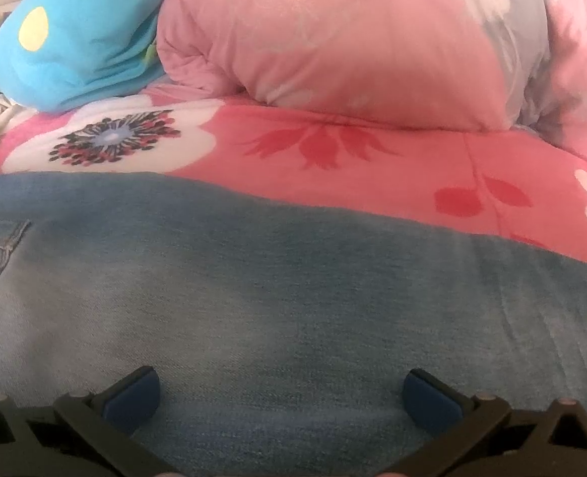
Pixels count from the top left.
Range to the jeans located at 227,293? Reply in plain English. Roughly 0.171 metres.
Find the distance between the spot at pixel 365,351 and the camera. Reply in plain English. I'd say 0.153 metres.
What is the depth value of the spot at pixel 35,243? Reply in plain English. The spot at pixel 35,243 sits about 0.173 metres away.
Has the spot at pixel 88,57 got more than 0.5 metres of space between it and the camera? no
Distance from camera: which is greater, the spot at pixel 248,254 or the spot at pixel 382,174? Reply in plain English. The spot at pixel 382,174, it's more distant.
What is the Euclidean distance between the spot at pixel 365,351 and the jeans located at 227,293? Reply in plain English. Looks like 0.068 metres.
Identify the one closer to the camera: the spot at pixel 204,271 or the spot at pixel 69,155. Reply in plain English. The spot at pixel 204,271 is the nearer one.
